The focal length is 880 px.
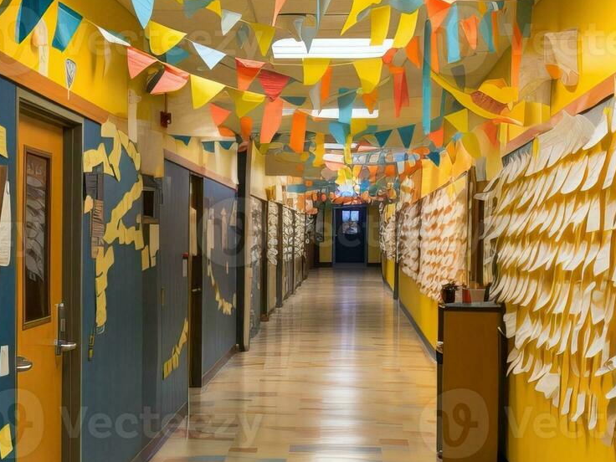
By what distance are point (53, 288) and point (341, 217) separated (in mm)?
38170

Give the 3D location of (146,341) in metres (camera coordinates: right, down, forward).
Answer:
(-1.07, 0.74, 5.77)

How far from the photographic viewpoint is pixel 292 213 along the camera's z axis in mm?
20666

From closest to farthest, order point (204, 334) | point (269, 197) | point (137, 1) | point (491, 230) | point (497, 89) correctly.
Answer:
point (137, 1) → point (497, 89) → point (491, 230) → point (204, 334) → point (269, 197)

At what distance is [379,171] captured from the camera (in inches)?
578

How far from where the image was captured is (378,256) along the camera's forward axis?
40275mm

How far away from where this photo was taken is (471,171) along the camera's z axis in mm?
8078

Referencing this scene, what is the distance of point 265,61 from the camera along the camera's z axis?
624 cm

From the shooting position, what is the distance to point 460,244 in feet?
28.8

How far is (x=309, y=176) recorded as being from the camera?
1809 cm

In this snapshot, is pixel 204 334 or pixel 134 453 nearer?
pixel 134 453

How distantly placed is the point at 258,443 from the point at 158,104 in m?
2.52

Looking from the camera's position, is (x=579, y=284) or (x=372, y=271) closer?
(x=579, y=284)

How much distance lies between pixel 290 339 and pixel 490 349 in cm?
718

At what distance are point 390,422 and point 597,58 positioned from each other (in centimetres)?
403

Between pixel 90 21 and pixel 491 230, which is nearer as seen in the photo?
pixel 90 21

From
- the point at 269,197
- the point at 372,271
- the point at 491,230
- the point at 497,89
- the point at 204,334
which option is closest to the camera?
the point at 497,89

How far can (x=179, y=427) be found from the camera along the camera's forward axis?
22.3ft

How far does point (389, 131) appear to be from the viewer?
23.1 ft

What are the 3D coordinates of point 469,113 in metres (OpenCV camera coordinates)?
(1.01, -0.75, 5.88)

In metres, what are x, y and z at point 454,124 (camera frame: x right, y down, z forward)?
(0.86, -0.63, 5.48)

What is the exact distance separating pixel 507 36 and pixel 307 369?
531 centimetres

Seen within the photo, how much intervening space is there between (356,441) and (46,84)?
12.7ft
